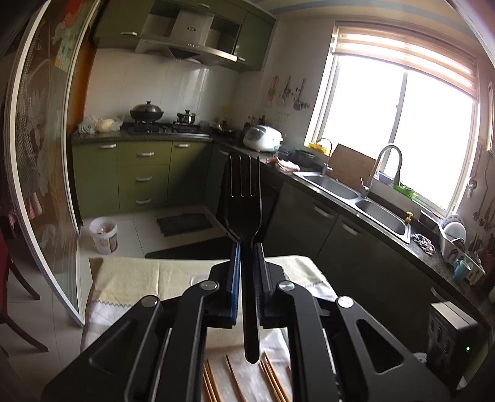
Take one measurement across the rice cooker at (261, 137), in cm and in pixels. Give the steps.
Real span ≈ 30.7 cm
Opposite edges: (246, 133), (280, 144)
Apparent span = √((280 - 246)² + (144 - 133)²) = 36 px
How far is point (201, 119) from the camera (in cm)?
205.4
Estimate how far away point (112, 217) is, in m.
1.420
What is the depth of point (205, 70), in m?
1.753
